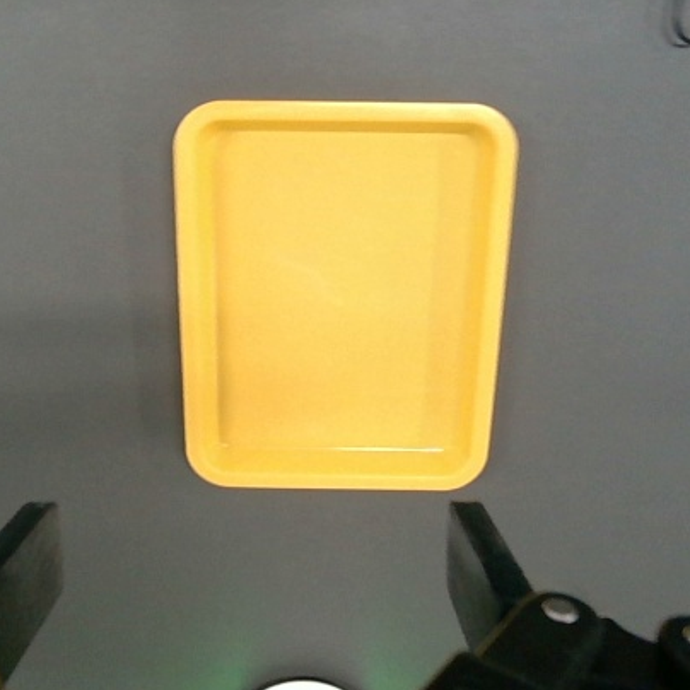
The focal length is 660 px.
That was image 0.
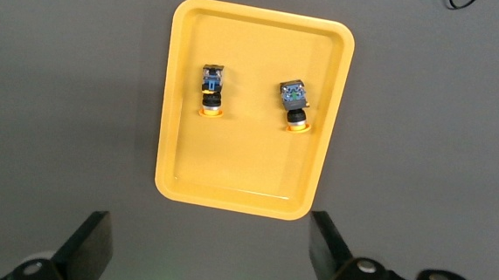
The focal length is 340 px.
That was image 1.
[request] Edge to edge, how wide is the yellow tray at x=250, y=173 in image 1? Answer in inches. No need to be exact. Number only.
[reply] 10
